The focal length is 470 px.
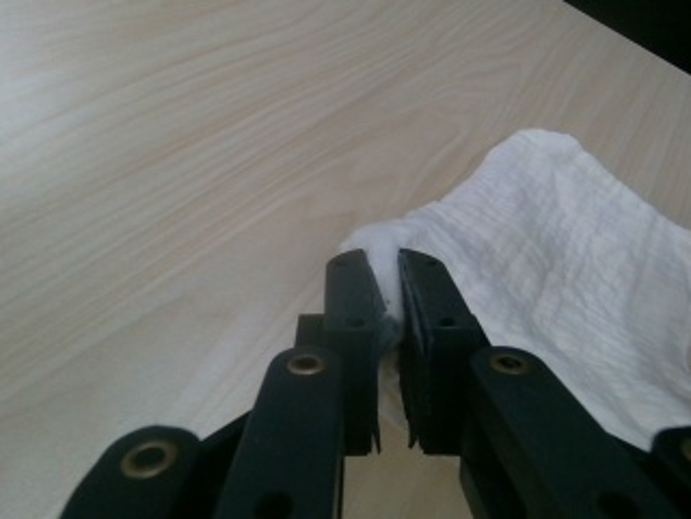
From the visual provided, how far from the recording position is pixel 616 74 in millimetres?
418

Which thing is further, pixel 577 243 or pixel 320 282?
pixel 577 243

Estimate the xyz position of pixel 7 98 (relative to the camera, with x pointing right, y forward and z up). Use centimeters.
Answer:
(-15.6, 21.2, 7.4)

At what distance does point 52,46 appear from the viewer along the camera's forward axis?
240 millimetres

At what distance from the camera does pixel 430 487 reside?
6.54 inches

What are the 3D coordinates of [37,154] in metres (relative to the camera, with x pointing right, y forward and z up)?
(-0.133, 0.199, 0.045)

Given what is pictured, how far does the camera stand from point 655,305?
0.241 metres

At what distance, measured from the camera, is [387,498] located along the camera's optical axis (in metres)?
0.160

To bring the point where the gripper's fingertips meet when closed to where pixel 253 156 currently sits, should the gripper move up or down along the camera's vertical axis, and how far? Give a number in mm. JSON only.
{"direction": "up", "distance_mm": 59}

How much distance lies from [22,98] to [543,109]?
0.325 metres

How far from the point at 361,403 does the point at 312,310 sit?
0.387ft

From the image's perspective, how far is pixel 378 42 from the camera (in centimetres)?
33.5

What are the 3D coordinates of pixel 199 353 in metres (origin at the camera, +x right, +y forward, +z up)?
(-0.053, 0.170, -0.034)

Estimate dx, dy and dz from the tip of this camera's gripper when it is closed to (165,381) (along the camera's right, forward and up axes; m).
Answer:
(-0.070, 0.047, -0.035)

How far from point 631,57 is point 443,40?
0.717 ft

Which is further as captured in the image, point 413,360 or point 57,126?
point 57,126

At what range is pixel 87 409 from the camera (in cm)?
14.9

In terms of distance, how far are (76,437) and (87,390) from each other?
1.5cm

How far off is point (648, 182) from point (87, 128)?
1.145 ft

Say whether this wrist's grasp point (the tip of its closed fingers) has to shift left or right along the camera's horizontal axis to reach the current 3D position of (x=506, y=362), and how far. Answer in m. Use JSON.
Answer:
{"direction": "right", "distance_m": 0.017}

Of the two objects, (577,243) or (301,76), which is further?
(301,76)

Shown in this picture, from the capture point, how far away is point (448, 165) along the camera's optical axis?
0.275m

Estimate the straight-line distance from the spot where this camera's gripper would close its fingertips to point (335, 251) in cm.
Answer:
10.2

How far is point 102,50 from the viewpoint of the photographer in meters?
0.249

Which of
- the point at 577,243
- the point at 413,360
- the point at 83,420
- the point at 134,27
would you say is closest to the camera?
the point at 413,360

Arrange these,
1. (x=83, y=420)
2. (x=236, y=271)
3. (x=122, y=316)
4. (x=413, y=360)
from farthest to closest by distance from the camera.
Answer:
(x=236, y=271), (x=122, y=316), (x=83, y=420), (x=413, y=360)

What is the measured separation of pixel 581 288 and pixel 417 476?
128 mm
